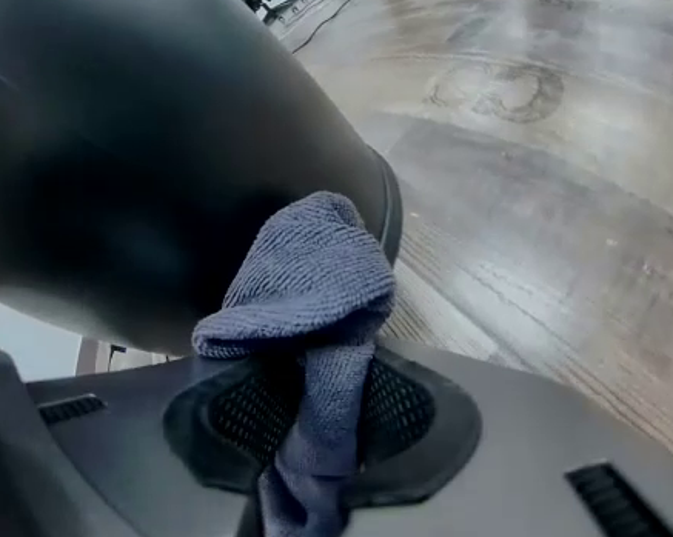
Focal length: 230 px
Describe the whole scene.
A ribbed blue-grey cloth is pinched between dark, textured gripper pads at the bottom of the view. A large, dark, smooth, rounded object fills the upper left. To the right is a shiny, streaked brownish-grey surface with a faint ring-shaped mark on it.
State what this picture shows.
A gripper holds a blue-grey cloth next to a large, dark, rounded object, above a worn, brownish-grey surface.
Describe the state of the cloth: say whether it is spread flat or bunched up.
The cloth is bunched up and folded over on itself.
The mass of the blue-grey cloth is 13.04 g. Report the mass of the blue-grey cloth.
13.04 g
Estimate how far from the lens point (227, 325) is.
7 cm
